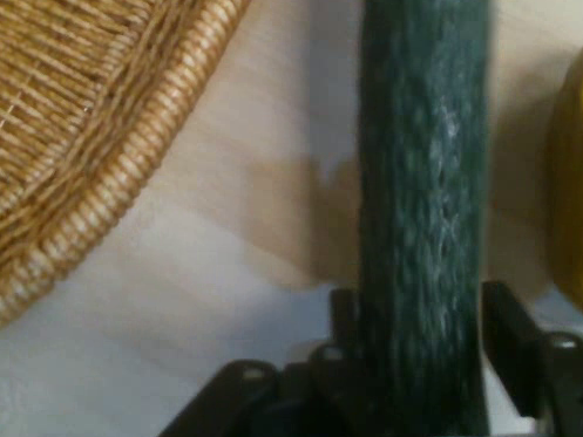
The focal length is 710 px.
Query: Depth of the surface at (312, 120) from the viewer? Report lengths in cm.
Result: about 23.6 cm
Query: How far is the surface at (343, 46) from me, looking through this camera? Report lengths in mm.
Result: about 241 mm
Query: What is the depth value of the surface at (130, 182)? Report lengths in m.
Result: about 0.204 m
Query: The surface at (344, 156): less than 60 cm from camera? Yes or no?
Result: yes
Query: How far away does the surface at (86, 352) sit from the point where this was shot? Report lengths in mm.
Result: about 225 mm
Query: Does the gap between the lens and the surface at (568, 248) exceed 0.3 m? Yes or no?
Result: no
